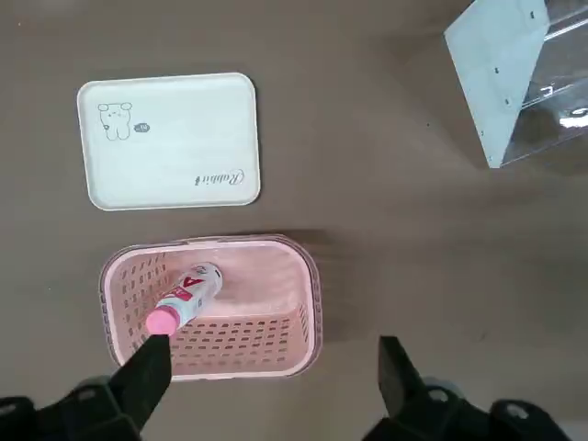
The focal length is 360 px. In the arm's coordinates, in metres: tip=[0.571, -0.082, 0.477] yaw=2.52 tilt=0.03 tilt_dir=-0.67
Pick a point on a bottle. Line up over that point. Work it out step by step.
Bottle: at (198, 285)
Where the gripper would land: (302, 220)
Error right in the image ≈ -0.156 m
Error up in the image ≈ -0.088 m
Image right, in the arm's axes = (cos(yaw), sin(yaw)) = (cos(2.52), sin(2.52)) = (-0.813, 0.582)
Image up, in the arm's axes = (-sin(yaw), cos(yaw)) = (-0.582, -0.813)
Move = error right * image right + error up * image up = -0.156 * (-0.813, 0.582) + (-0.088) * (-0.582, -0.813) = (0.178, -0.019) m
New position = tip + move = (0.571, -0.082) + (0.178, -0.019) = (0.749, -0.101) m
Distance to move = sqrt(0.178^2 + (-0.019)^2) = 0.179 m
Lined up before moving (within 0.02 m)? 0.179 >= 0.02, so no
